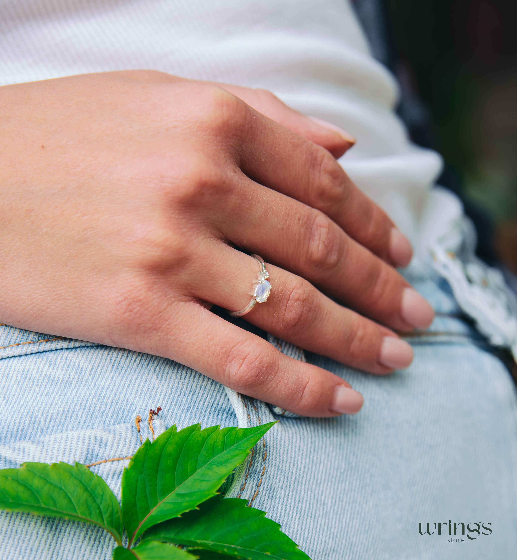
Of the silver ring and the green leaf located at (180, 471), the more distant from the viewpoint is the silver ring.
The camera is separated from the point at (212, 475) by 151 mm.
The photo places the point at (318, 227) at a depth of 196 mm.
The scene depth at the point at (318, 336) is 194 mm.
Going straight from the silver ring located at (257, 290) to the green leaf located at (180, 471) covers 57 mm.
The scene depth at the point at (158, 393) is 177 mm.
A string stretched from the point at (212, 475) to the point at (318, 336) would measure 62 mm.
